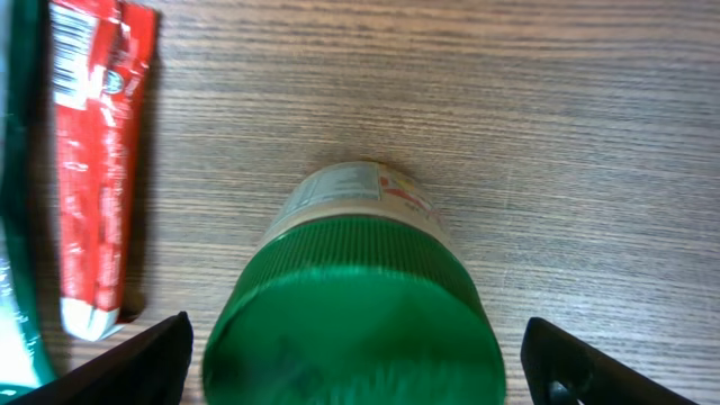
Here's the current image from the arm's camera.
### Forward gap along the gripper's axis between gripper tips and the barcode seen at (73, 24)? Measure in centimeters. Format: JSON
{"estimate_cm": 6.6}

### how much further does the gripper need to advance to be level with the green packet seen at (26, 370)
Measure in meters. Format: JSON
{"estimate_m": 0.051}

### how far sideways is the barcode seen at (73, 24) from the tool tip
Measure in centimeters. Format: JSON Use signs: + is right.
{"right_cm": -9.8}

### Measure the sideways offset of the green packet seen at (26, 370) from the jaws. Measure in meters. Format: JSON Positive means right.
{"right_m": -0.158}

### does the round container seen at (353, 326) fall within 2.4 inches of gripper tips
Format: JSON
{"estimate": true}

